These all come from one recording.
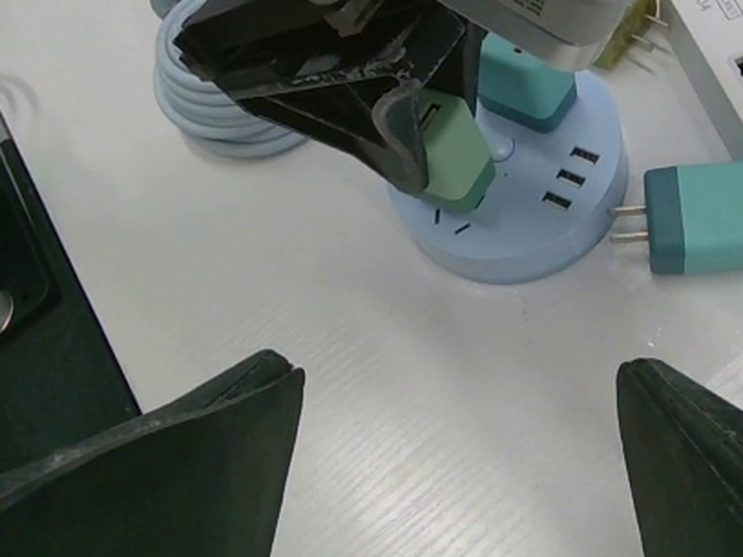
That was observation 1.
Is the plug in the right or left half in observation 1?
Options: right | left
right
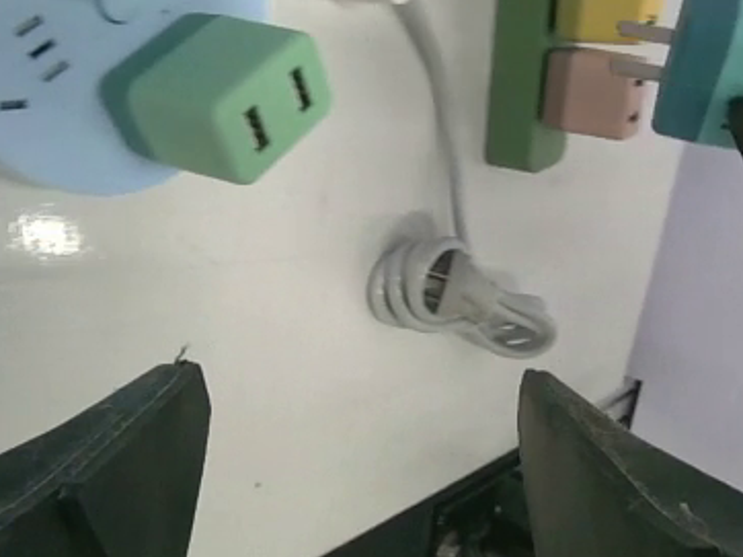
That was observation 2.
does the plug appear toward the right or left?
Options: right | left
left
